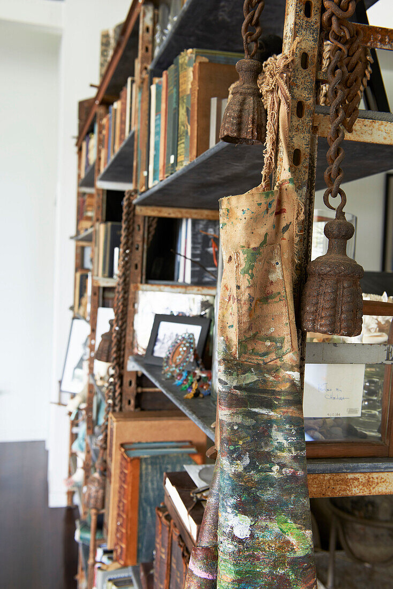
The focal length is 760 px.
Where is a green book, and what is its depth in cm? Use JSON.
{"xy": [186, 92], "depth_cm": 161.1}
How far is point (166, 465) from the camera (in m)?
1.885
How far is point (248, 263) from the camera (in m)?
1.145
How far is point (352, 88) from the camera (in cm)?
116.5
